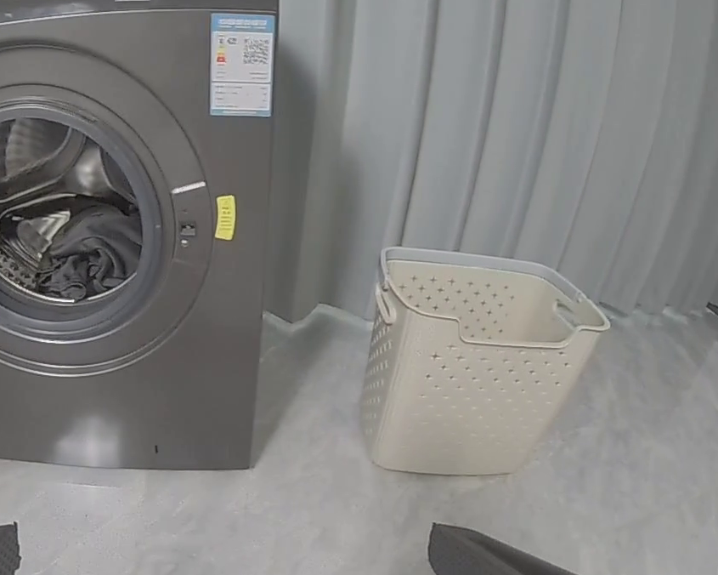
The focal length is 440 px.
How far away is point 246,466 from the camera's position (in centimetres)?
72.4

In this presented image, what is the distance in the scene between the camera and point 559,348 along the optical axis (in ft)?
2.40

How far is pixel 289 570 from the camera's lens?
0.59m

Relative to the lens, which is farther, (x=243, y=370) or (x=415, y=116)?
(x=415, y=116)

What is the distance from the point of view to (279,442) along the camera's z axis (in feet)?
2.72

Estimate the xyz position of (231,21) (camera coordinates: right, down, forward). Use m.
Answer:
(-0.117, -0.282, 0.414)

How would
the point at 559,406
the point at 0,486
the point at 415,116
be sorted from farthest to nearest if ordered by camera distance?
the point at 415,116, the point at 559,406, the point at 0,486

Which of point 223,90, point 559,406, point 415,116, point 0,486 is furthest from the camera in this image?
point 415,116

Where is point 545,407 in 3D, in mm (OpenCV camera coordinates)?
(338, 204, 786)

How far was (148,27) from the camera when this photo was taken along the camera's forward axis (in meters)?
0.39

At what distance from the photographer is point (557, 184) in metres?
1.29

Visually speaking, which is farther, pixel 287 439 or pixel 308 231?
pixel 308 231

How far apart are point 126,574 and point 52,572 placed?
0.12 metres

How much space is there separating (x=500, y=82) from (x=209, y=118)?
911mm

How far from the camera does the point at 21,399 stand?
538mm

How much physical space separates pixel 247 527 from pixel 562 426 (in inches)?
30.31

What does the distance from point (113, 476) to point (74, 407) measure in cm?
17.2

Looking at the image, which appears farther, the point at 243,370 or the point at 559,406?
the point at 559,406

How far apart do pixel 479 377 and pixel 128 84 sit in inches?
25.68

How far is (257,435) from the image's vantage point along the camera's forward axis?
0.83m

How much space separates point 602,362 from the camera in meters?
1.35

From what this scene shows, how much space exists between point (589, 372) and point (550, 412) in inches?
23.19

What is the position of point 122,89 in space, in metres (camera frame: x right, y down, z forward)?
(-0.244, -0.223, 0.412)
